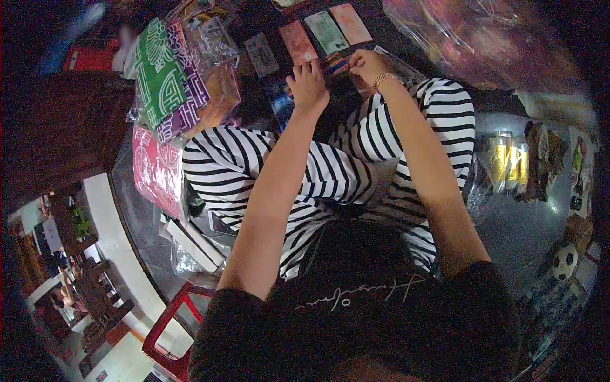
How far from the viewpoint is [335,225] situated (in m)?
0.378

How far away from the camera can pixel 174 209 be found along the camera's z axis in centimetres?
56.3

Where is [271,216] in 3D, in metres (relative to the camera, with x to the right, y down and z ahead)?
(-0.055, 0.030, 0.295)

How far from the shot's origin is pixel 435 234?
0.240 m

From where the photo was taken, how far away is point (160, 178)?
1.688 ft

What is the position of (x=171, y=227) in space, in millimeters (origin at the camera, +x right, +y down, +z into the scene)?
(-574, 128, 674)

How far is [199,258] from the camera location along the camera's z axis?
0.716 metres

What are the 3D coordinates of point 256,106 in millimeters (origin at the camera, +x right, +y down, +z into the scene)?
(-132, -231, 453)

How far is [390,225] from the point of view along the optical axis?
1.152 ft

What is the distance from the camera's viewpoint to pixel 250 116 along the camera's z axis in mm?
453

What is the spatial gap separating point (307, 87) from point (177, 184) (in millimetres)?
463

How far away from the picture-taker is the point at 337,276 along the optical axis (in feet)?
1.048

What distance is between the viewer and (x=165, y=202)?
56.1 cm

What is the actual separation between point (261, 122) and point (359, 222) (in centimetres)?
33.6
